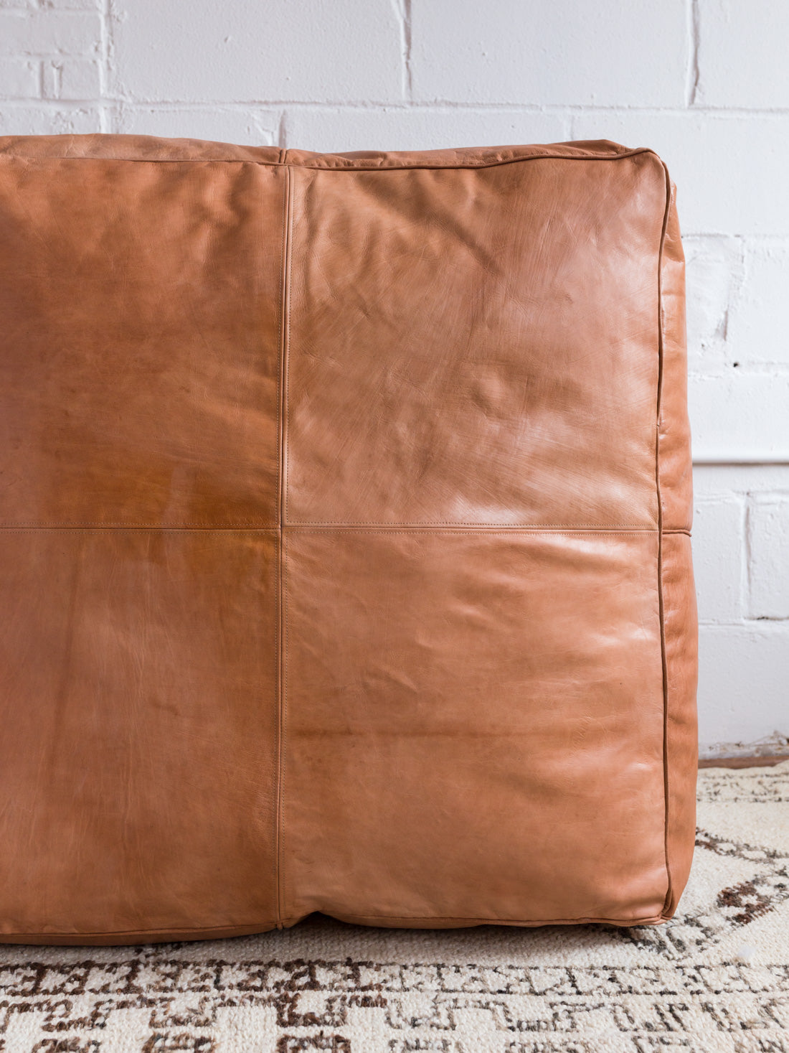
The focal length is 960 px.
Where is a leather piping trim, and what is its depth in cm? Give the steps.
Position in the image: (279, 499)
Opposite edges: (279, 926), (290, 173)
Span in pixels = √((290 − 279)² + (926 − 173)²) = 753 px
True span ≈ 79.9 cm
Depth = focal length × true span ÷ span in pixels = 960 × 79.9 ÷ 753 = 101.9 cm
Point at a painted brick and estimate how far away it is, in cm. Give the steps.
Position in the image: (417, 128)
Opposite edges: (285, 128), (567, 128)
Span in pixels = 567 − 285 = 282 px
True span ≈ 42.6 cm
Depth = focal length × true span ÷ span in pixels = 960 × 42.6 ÷ 282 = 145.0 cm
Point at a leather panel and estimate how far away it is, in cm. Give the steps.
Position in the image: (473, 726)
Opposite edges: (423, 533), (521, 918)
Span in pixels = √((521 − 423)² + (918 − 533)²) = 397 px
True span ≈ 41.3 cm
Depth = focal length × true span ÷ span in pixels = 960 × 41.3 ÷ 397 = 99.9 cm
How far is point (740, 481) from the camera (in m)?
1.52
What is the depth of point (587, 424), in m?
1.02
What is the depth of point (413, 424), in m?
1.01
